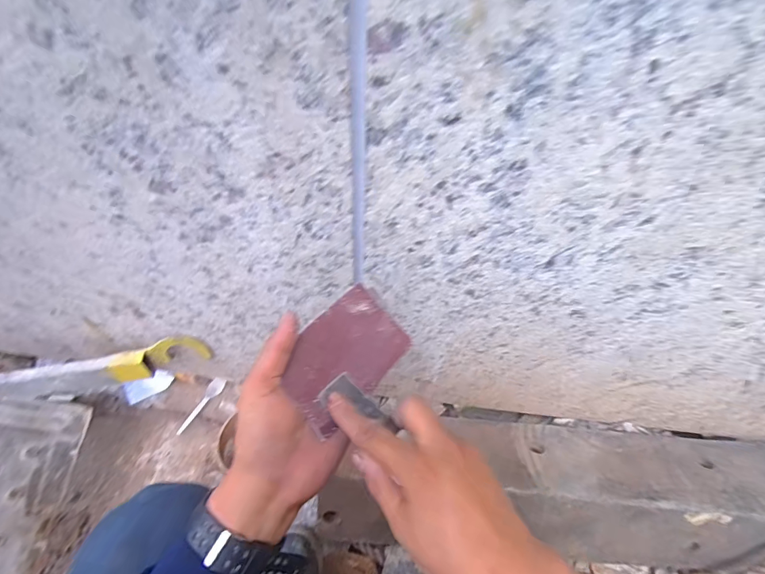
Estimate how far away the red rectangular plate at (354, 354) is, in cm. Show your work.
Opposite edges: (387, 312), (296, 403)
Actual size ~ 11.0 cm
Size in the image = sqrt((387 - 296)**2 + (403 - 312)**2) = 129 px
Focal length ~ 390 px
Depth = focal length * actual size / size in the image = 390 * 11.0 / 129 = 33.3 cm
